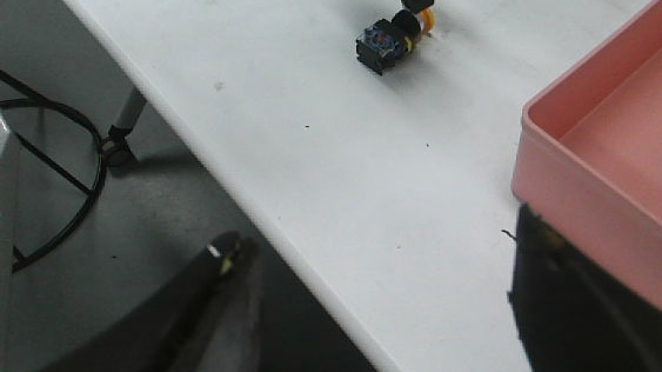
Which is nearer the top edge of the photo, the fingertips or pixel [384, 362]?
the fingertips
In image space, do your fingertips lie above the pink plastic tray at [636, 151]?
no
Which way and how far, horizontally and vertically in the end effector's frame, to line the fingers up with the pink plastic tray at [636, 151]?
right 215mm, then down 131mm
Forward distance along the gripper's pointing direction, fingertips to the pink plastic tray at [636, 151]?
347mm
